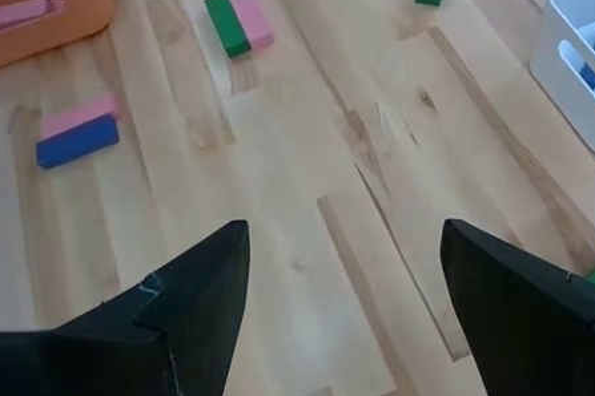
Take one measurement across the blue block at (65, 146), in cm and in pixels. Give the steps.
Physical span ≈ 7.8 cm
Edge pixels: (37, 158), (116, 126)
Apparent span = sqrt((116 - 37)^2 + (158 - 126)^2) = 85 px
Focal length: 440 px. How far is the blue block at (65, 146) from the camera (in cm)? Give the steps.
Depth = focal length * physical span / apparent span = 440 * 7.8 / 85 = 40.4 cm
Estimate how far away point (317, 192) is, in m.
0.37
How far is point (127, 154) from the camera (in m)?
0.41
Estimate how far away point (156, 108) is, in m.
0.42
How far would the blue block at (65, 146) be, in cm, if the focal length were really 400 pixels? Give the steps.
Depth = focal length * physical span / apparent span = 400 * 7.8 / 85 = 36.7 cm
